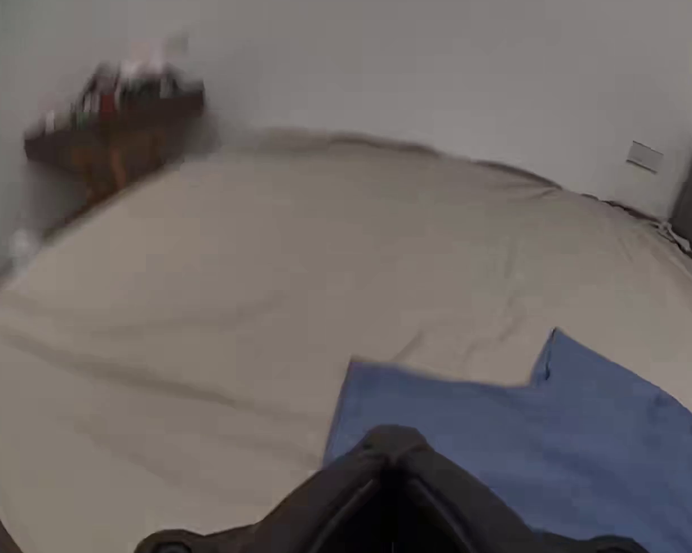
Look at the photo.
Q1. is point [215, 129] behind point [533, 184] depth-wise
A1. Yep

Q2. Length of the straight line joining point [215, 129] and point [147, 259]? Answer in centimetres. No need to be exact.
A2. 119 centimeters

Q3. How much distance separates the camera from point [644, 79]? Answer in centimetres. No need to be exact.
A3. 72 centimeters

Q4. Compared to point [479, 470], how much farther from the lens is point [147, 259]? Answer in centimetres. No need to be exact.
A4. 30 centimeters

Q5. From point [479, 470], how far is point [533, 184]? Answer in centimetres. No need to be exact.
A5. 102 centimeters

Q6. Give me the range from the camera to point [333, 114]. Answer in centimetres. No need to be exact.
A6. 127 centimeters

